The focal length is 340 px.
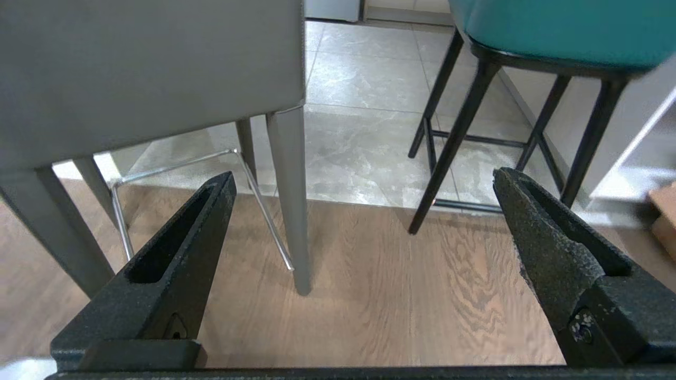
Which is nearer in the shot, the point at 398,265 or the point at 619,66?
the point at 619,66

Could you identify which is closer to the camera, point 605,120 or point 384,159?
point 605,120

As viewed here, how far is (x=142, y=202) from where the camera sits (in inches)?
40.25

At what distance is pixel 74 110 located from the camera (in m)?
0.344

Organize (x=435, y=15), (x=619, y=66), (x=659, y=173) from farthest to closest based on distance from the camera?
(x=435, y=15) > (x=659, y=173) > (x=619, y=66)

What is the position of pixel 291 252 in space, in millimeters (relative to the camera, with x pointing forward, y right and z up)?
(708, -98, -124)

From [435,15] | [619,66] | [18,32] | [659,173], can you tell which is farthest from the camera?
[435,15]

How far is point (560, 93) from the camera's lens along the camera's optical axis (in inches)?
38.28

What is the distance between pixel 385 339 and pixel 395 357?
0.139ft

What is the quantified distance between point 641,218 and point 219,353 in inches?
51.74

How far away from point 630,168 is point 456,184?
541mm

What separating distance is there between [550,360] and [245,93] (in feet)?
2.757

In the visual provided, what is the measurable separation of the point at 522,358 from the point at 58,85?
0.930 meters

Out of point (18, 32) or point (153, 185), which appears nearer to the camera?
point (18, 32)

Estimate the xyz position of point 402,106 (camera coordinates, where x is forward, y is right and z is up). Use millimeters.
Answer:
(1520, 283, 382)

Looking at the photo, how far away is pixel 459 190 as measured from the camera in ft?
3.744

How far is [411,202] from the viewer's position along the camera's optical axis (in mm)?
1087

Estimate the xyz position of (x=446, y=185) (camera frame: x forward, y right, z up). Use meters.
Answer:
(1.156, 0.363, 0.022)

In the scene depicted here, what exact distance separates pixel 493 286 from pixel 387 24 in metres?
1.948

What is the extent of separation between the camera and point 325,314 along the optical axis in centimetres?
80.7

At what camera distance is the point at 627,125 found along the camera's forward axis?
88.2 centimetres

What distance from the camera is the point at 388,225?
3.329ft

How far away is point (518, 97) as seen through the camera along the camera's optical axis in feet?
5.171
